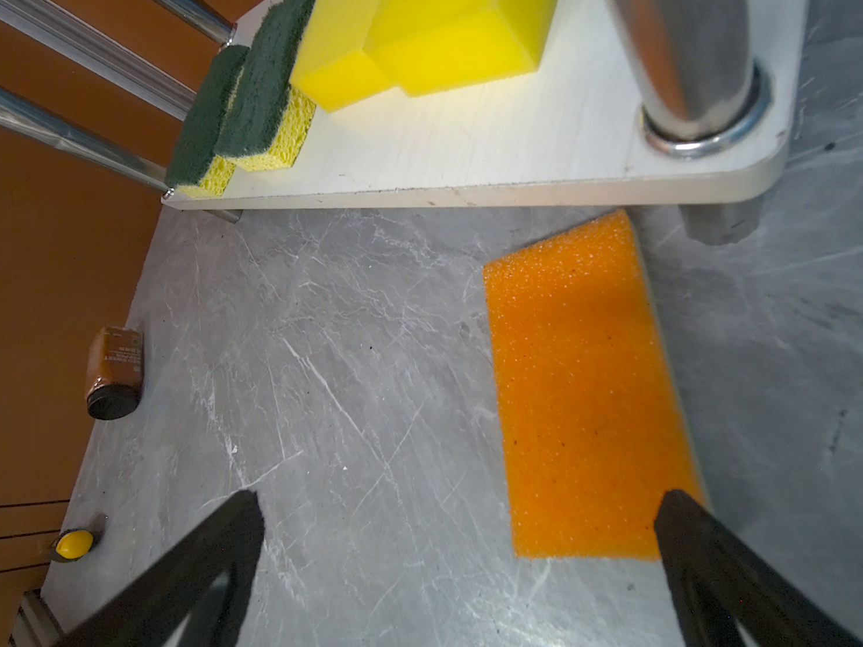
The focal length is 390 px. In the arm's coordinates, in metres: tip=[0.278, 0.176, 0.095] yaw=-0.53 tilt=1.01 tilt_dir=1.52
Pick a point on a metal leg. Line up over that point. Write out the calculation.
Metal leg: at (719, 223)
Where the gripper would land: (564, 490)
Gap right in the picture ≈ 0.066 m
Gap up in the picture ≈ 0.083 m
Picture right, in the arm's axes = (cos(yaw), sin(yaw)) = (cos(-0.53), sin(-0.53)) = (0.863, -0.506)
Picture up, in the arm's axes = (-sin(yaw), cos(yaw)) = (0.506, 0.863)
Move = gap right · picture right + gap up · picture up = 0.066 · (0.863, -0.506) + 0.083 · (0.506, 0.863) = (0.099, 0.038) m
New position = tip + move = (0.278, 0.176) + (0.099, 0.038) = (0.377, 0.214) m
Length of the move = √(0.099² + 0.038²) = 0.106 m
Already lined up (within 0.02 m)? 0.106 ≥ 0.02, so no
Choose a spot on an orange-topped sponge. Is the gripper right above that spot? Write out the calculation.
Orange-topped sponge: at (588, 401)
Where the gripper would land: (564, 490)
Gap right in the picture ≈ 0.012 m
Gap up in the picture ≈ 0.029 m
Picture right, in the arm's axes = (cos(yaw), sin(yaw)) = (cos(-0.53), sin(-0.53)) = (0.863, -0.506)
Picture up, in the arm's axes = (-sin(yaw), cos(yaw)) = (0.506, 0.863)
Move = gap right · picture right + gap up · picture up = 0.012 · (0.863, -0.506) + 0.029 · (0.506, 0.863) = (0.025, 0.019) m
New position = tip + move = (0.278, 0.176) + (0.025, 0.019) = (0.303, 0.195) m
Length of the move = √(0.025² + 0.019²) = 0.031 m
Lined up (within 0.02 m)? 0.031 ≥ 0.02, so no
